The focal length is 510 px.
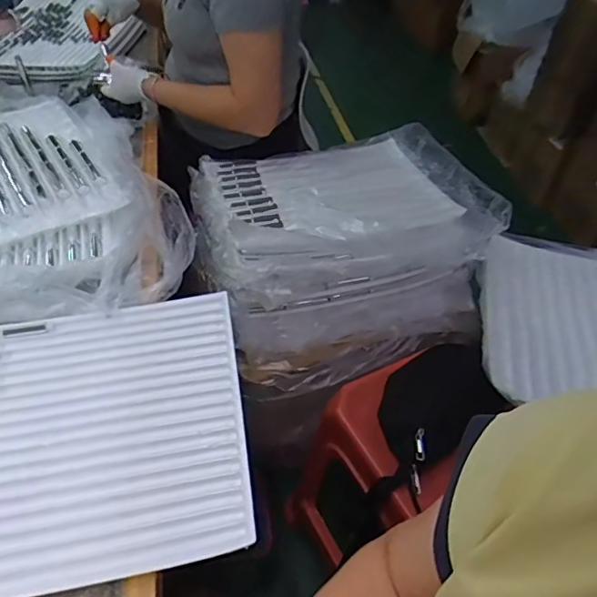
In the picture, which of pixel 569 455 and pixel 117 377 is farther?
pixel 117 377

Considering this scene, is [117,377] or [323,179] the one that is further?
[323,179]

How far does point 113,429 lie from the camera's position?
540 millimetres

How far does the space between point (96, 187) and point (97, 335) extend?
31.2 cm

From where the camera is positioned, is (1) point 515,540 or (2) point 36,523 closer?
(1) point 515,540

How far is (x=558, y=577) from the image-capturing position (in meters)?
0.211

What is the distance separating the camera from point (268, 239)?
2.613 ft

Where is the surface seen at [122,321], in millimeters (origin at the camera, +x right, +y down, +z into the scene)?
(-221, 29, 636)

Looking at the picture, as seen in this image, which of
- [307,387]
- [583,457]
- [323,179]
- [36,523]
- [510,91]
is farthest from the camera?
[510,91]

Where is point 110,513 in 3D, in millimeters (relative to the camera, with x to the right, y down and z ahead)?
(-176, 201, 474)

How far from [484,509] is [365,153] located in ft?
3.011

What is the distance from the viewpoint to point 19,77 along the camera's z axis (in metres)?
1.101

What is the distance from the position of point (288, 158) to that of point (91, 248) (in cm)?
49.0

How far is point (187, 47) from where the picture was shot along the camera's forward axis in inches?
38.62

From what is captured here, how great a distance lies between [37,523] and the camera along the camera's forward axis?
1.540 ft

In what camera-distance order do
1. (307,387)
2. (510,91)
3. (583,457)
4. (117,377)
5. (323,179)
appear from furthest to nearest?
(510,91) > (323,179) > (307,387) > (117,377) > (583,457)

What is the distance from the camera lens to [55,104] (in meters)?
1.004

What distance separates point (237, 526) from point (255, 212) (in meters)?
0.566

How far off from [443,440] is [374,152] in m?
0.623

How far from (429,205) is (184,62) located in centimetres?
56.7

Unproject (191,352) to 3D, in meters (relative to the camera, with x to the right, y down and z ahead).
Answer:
(-0.128, 0.065, 0.608)

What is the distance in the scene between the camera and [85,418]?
55.0 cm

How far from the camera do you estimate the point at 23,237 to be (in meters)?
0.722
